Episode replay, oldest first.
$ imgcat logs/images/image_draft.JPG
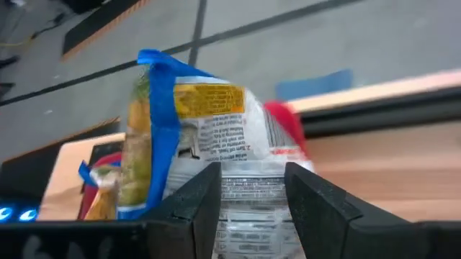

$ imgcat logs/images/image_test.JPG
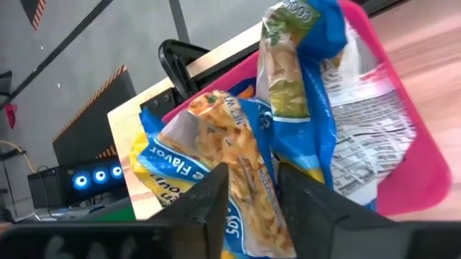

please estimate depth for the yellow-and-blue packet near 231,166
around 10.5 centimetres
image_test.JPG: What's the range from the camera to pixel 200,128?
around 11.3 centimetres
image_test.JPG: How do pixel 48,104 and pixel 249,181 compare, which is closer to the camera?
pixel 249,181
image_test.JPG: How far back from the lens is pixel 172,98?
around 26.1 centimetres
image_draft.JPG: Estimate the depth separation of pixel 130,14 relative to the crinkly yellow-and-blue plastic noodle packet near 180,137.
around 204.8 centimetres
